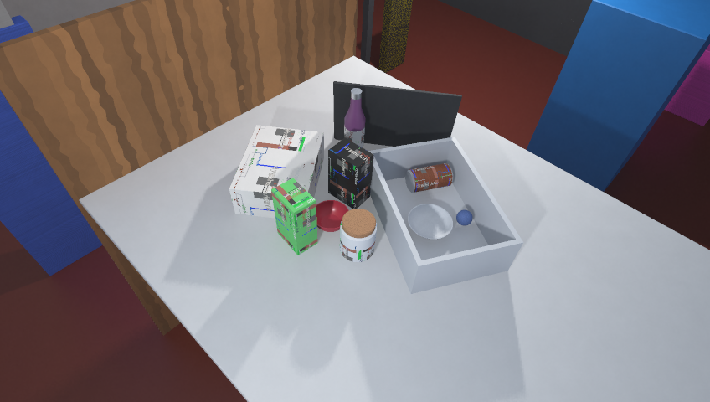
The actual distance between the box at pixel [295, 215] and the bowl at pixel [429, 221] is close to 38.8 cm.
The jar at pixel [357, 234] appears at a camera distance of 101.6 cm.
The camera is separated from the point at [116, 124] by 115.9 cm.
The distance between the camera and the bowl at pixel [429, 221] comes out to 118.8 cm.
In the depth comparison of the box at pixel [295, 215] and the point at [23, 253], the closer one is the box at pixel [295, 215].
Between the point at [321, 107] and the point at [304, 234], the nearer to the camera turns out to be the point at [304, 234].
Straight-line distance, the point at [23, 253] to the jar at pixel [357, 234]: 187.8 cm.
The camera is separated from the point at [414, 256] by 97.4 cm.
